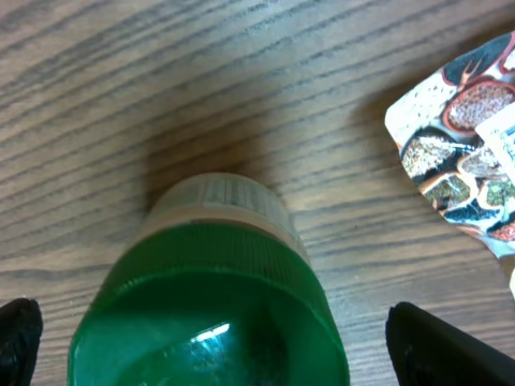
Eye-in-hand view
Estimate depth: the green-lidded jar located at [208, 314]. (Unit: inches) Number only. 3.0
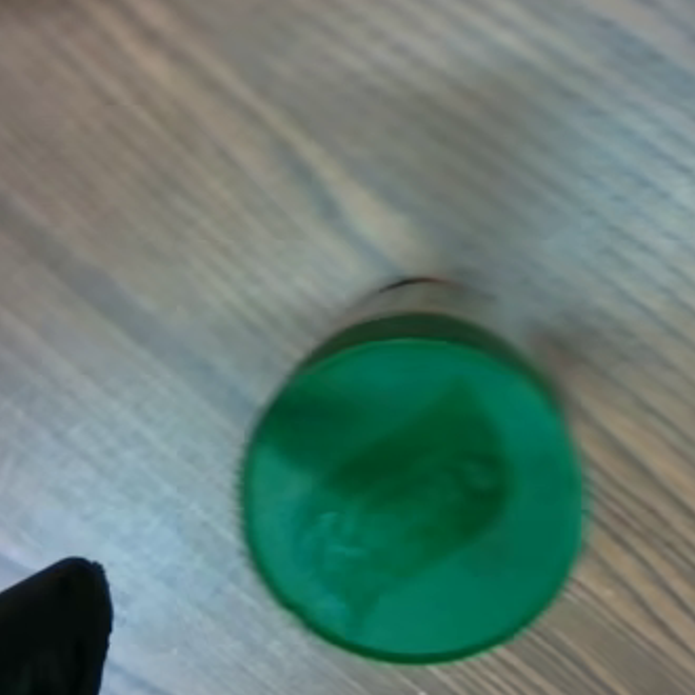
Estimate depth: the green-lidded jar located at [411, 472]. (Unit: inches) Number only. 4.8
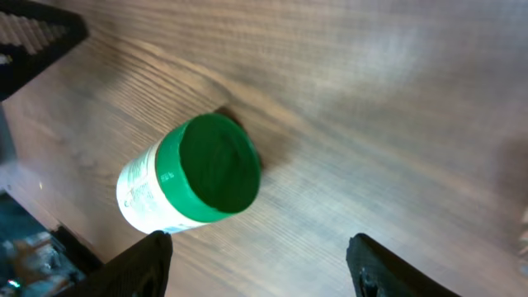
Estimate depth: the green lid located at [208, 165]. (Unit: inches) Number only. 6.3
